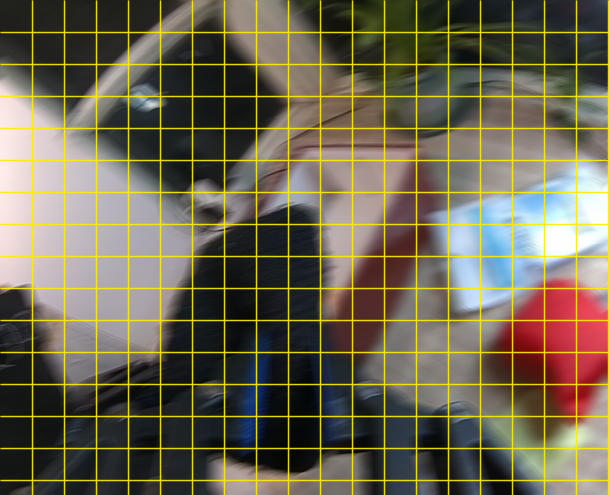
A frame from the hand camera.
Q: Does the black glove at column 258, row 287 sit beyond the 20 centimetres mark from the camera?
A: no
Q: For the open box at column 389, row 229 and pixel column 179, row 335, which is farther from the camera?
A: the open box at column 389, row 229
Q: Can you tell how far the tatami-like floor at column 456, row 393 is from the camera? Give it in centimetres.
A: 23.5 centimetres
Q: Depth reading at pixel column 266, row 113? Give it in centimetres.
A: 66.5 centimetres
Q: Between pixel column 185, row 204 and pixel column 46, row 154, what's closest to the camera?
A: pixel column 46, row 154
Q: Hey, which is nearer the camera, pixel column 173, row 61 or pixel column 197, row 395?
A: pixel column 197, row 395
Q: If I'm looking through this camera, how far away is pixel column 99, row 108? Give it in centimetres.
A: 39.2 centimetres
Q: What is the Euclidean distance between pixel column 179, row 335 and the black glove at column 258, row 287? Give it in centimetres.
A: 4.2 centimetres
